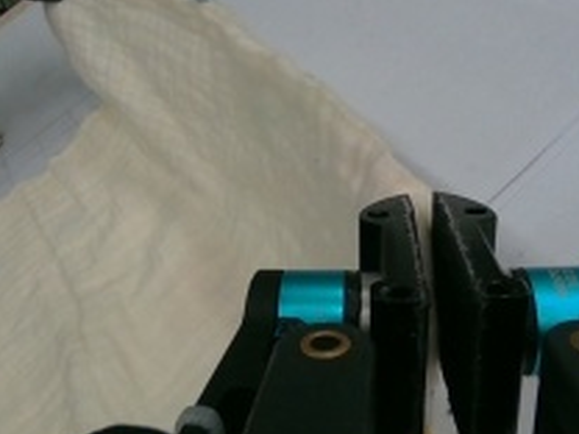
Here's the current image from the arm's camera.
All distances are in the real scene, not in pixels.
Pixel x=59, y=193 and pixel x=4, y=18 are 11.5 inches apart.
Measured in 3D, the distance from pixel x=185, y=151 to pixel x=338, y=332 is 8.2 inches.
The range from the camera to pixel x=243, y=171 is 9.5 inches.
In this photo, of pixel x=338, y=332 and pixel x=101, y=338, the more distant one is pixel x=101, y=338.
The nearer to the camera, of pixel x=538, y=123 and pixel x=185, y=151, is pixel x=538, y=123.
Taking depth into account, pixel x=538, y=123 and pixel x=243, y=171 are 4.4 inches apart.
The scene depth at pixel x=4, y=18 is 21.2 inches.
